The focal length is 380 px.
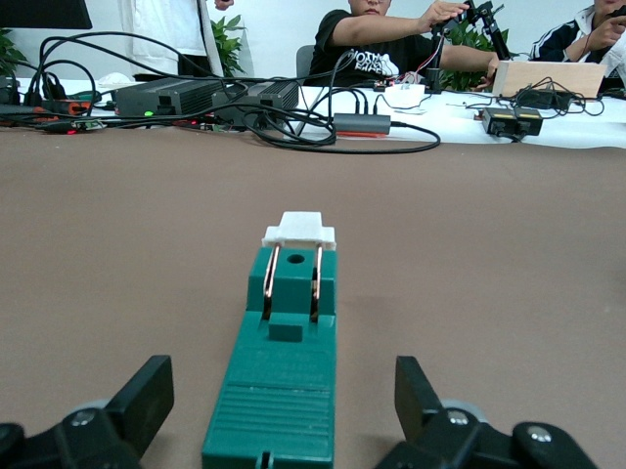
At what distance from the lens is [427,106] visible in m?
0.91

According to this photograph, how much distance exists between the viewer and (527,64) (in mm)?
1016

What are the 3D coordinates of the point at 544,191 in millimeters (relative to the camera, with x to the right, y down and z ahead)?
(245, -50, 404)

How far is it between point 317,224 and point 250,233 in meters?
0.11

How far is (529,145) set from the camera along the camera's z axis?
1.872 ft

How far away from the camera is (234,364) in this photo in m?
0.15

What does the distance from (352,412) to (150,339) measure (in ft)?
0.37

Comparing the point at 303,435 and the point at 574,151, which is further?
the point at 574,151

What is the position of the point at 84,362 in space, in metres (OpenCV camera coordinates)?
(-0.116, 0.062, 0.188)

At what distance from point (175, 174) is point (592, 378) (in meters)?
0.41

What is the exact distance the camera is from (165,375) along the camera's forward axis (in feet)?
0.47

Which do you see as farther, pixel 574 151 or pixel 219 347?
pixel 574 151

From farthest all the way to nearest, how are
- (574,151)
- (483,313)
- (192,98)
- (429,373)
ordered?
(192,98) > (574,151) > (483,313) > (429,373)

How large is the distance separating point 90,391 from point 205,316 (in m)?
0.07

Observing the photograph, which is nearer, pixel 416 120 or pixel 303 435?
pixel 303 435

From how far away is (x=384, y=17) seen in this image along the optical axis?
1356 millimetres

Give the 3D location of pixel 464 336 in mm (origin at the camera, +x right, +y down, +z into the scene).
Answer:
(82, 54, 210)

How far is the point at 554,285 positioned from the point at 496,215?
11.0 cm

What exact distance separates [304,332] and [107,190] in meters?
0.32

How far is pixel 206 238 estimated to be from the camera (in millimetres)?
302

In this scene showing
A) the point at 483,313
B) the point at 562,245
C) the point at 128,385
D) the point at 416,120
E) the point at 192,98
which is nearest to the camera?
the point at 128,385

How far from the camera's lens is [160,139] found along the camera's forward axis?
1.845 ft

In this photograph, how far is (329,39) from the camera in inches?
59.63
